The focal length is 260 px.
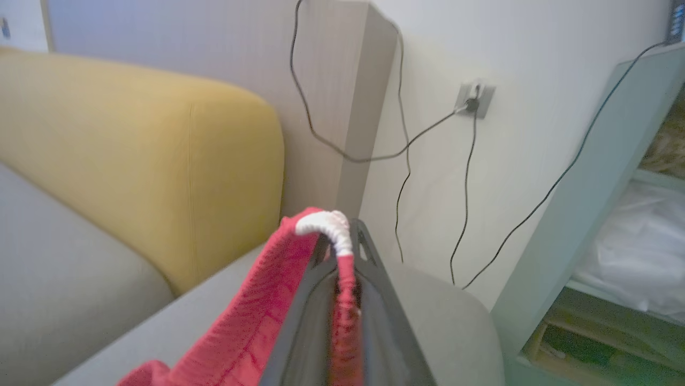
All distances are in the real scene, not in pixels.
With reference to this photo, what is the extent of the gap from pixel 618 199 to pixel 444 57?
51.7 centimetres

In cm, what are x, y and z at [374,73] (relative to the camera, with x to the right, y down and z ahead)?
(8.0, -34.3, 68.2)

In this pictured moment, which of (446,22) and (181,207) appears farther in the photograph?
(446,22)

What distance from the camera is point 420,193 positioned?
2.824 ft

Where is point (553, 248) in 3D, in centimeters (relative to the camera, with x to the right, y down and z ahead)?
(49.8, 10.5, 60.9)

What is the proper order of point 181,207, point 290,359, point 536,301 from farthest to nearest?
1. point 536,301
2. point 181,207
3. point 290,359

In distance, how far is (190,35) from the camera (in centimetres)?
73.9

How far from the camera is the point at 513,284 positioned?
2.513 ft

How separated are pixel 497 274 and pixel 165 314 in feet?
2.876

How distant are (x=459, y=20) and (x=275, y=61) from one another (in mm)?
482

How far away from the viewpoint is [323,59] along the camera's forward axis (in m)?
0.605

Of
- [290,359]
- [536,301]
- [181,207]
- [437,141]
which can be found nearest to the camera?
[290,359]

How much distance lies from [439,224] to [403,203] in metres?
0.136

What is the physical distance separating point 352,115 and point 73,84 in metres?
0.637

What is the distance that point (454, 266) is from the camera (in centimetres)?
87.5

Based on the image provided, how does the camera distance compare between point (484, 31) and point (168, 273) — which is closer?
point (168, 273)

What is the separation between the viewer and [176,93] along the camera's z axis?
0.466 meters

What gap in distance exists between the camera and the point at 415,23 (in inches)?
27.73

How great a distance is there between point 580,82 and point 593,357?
28.61 inches

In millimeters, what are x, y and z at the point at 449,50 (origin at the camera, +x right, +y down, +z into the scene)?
(284, -411, 691)

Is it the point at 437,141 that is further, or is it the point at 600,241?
the point at 437,141

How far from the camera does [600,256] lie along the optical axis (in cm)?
51.8

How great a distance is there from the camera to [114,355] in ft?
1.035
